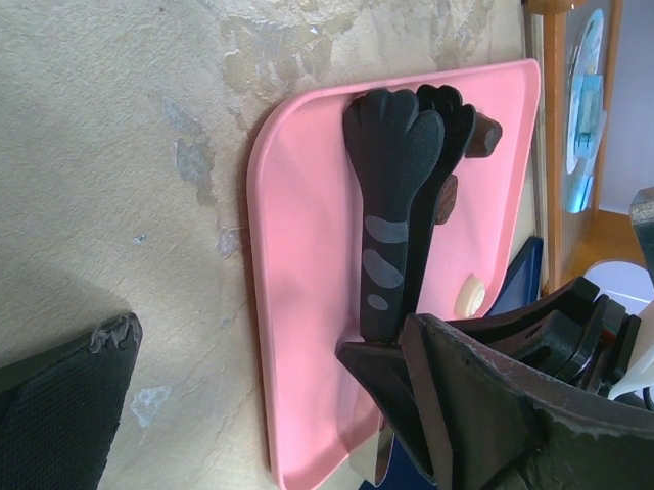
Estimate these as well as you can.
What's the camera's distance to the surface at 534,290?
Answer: Approximately 22.7 inches
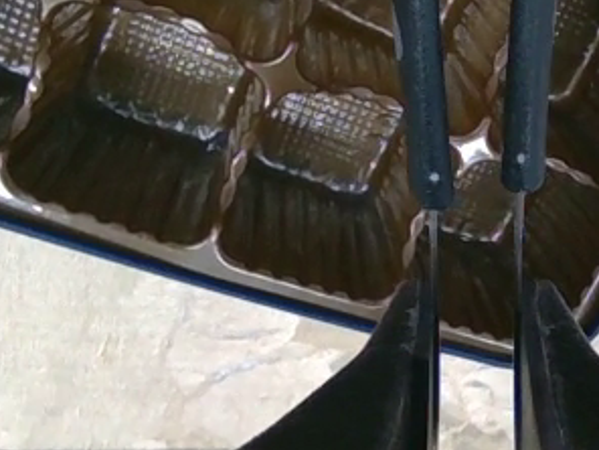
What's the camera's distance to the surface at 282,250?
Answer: Approximately 8.0 inches
